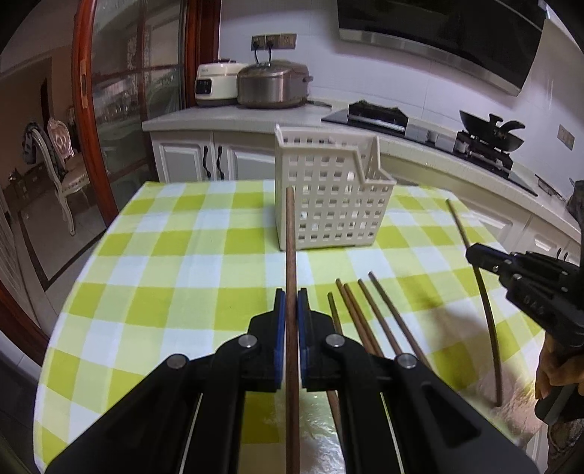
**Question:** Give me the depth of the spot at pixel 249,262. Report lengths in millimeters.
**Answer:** 295 mm

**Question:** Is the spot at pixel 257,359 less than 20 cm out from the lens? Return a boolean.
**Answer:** true

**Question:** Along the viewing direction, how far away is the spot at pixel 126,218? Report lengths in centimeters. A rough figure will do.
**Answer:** 36 cm

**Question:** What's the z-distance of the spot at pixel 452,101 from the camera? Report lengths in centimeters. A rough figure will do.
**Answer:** 77 cm

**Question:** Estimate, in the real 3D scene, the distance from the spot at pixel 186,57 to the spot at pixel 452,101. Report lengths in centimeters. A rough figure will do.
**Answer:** 145 cm

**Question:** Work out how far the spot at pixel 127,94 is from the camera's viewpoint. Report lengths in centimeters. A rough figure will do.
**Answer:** 74 cm

